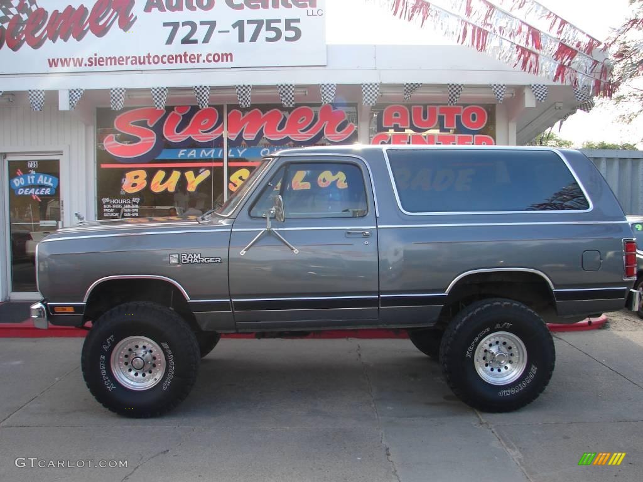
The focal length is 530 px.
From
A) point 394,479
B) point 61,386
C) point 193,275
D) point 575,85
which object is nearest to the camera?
point 394,479

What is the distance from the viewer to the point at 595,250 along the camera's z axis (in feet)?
14.6

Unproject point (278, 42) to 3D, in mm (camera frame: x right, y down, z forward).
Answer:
(-632, -2919, 7797)

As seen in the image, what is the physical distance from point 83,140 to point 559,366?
25.7ft

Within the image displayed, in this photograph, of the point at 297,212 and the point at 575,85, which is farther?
the point at 575,85

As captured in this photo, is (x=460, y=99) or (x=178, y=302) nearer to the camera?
(x=178, y=302)

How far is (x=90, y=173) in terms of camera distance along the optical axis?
885cm

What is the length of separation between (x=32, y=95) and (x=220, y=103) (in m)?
2.74

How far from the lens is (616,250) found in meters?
4.45

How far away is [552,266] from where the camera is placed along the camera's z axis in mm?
4426

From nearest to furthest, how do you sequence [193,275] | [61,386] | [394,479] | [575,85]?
[394,479], [193,275], [61,386], [575,85]

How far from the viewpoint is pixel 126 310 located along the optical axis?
4.40m

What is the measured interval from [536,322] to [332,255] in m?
1.81

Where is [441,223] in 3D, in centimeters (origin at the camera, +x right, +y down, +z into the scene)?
(100, -14, 444)

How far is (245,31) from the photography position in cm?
783

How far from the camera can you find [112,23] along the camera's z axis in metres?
7.95

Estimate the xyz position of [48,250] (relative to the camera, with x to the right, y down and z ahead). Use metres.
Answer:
(-2.24, 0.08, 4.37)

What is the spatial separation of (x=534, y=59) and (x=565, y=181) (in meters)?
3.69

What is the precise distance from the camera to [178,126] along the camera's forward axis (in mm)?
8719

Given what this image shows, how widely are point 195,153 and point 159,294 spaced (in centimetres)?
448

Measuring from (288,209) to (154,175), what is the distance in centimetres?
503

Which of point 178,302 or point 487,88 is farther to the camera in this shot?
point 487,88

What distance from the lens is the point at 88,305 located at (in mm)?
4570
